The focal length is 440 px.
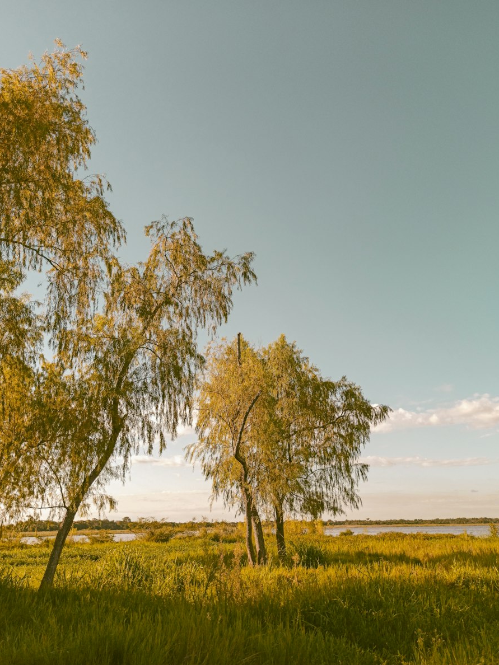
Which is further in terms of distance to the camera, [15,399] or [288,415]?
[288,415]

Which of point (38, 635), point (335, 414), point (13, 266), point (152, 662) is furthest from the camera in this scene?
point (335, 414)

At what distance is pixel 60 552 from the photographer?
9454 mm

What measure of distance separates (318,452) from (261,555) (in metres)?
4.64

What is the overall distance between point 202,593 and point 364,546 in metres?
13.9

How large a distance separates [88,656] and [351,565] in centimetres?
819

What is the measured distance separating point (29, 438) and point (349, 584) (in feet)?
25.4

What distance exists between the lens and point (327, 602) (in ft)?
20.8

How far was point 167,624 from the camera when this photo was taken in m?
4.75

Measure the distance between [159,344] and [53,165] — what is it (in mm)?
4647

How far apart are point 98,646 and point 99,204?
8.73 m

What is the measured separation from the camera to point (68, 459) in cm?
1000

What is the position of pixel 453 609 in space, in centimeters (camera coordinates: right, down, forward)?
(299, 405, 633)

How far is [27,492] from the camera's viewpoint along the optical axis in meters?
10.8

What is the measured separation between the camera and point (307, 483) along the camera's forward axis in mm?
17098

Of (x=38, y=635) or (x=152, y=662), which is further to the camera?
(x=38, y=635)

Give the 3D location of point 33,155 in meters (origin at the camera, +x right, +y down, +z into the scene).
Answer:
(-4.27, -3.49, 8.81)

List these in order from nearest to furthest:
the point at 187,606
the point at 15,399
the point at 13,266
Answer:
1. the point at 187,606
2. the point at 13,266
3. the point at 15,399

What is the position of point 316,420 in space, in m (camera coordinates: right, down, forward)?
(2.72, 3.62, 17.88)

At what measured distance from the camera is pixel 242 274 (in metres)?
12.7

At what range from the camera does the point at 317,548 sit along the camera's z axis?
13.8 meters

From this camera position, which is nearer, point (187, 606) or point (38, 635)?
point (38, 635)

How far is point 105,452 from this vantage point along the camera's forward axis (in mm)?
10003
